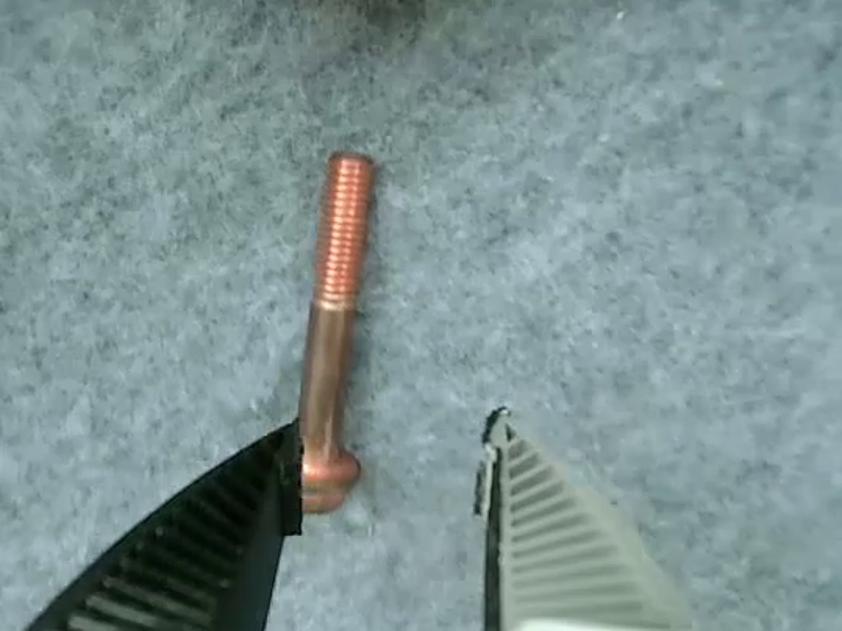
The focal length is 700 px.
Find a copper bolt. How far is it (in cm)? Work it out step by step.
Location: (331, 328)
Edge pixels: (325, 511), (344, 153)
Size in pixels = sqrt((344 - 325)^2 + (511 - 153)^2) = 359 px
Physical size: about 7.5 cm
Distance from the camera = focal length * physical size / size in pixels = 700 * 7.5 / 359 = 14.6 cm
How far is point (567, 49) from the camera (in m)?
0.13
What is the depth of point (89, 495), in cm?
17.3
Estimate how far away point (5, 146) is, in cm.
14.5
